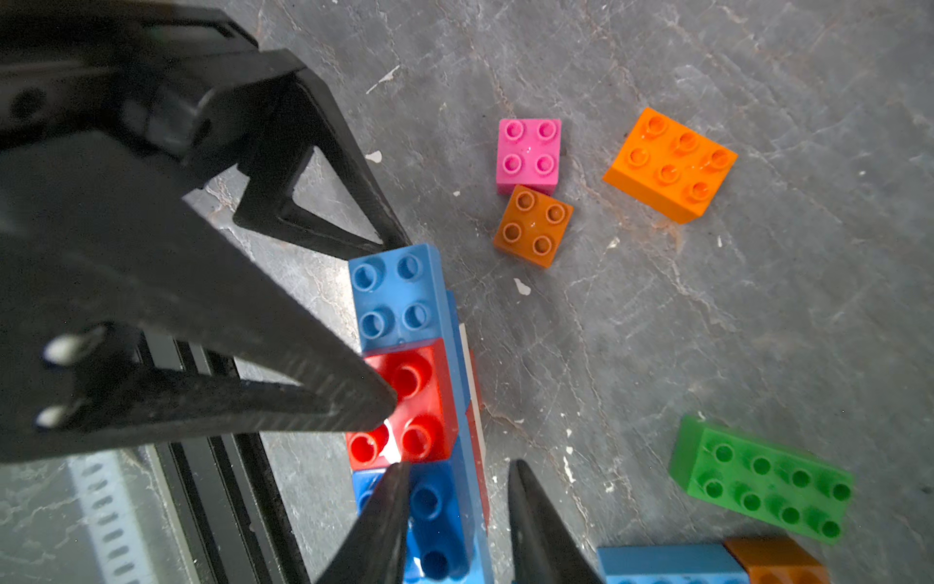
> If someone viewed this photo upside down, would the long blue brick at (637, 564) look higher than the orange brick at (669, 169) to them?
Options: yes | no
yes
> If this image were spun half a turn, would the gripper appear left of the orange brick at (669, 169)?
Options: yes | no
no
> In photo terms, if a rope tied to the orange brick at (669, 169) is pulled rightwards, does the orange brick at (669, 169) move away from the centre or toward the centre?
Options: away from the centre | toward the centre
away from the centre
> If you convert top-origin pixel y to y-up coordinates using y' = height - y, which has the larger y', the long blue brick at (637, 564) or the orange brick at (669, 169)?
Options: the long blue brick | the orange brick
the orange brick
